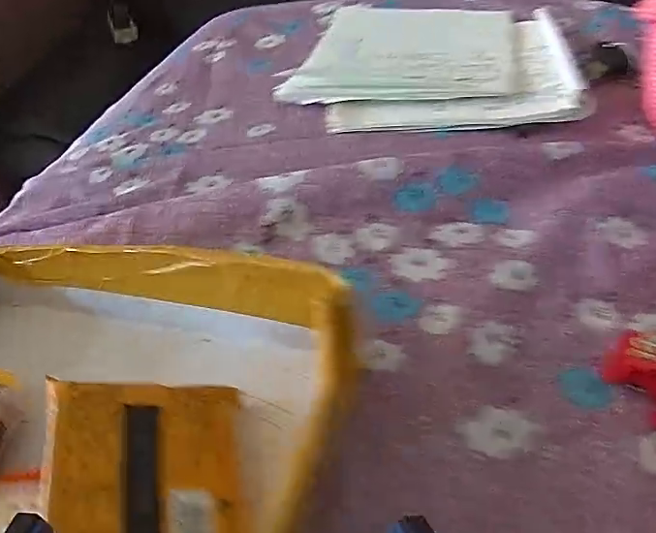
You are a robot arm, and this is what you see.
the spot at (595, 354) camera range: 235 mm
the spot at (255, 372) camera range: 251 mm
front-most of the spot at (546, 12), the spot at (348, 216): the spot at (348, 216)
depth reading for the spot at (252, 248): 310 mm
measured depth of the spot at (471, 441): 216 mm
